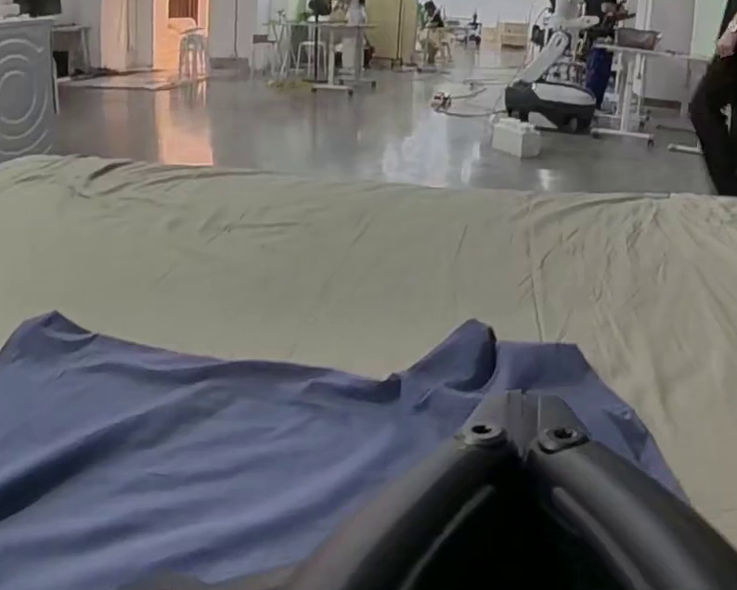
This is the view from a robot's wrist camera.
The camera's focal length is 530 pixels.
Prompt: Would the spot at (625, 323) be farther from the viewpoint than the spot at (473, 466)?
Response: yes

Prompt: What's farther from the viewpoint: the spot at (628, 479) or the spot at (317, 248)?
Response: the spot at (317, 248)

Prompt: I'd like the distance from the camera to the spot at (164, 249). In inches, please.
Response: around 30.0 inches

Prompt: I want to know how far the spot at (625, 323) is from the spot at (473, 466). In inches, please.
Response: around 21.1 inches

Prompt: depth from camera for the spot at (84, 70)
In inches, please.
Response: around 254.9 inches

